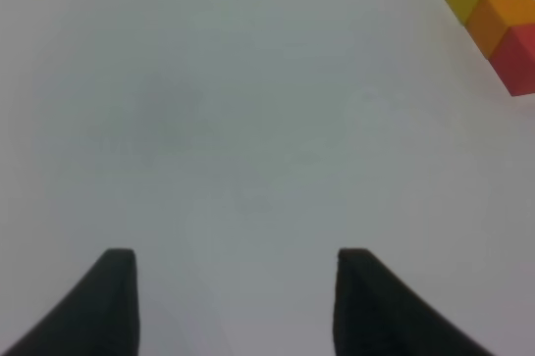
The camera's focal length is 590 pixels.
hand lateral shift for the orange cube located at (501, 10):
21 cm right.
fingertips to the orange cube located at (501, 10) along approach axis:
37 cm.
